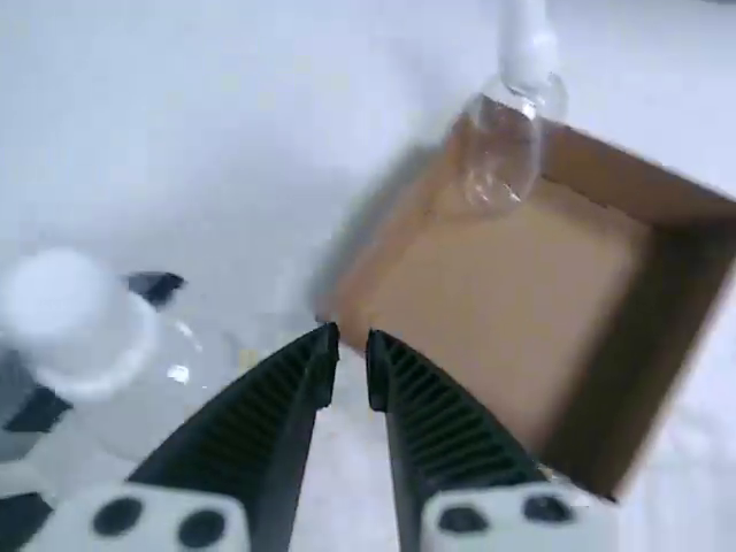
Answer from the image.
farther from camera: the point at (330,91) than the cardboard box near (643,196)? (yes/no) yes
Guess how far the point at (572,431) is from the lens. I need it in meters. 0.285 meters from the camera.
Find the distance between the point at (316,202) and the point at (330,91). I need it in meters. Estimated: 0.088 meters.
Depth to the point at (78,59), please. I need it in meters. That's 0.399 meters.
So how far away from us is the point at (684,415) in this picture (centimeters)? About 27.5 centimeters from the camera.
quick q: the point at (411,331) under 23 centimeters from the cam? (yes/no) no
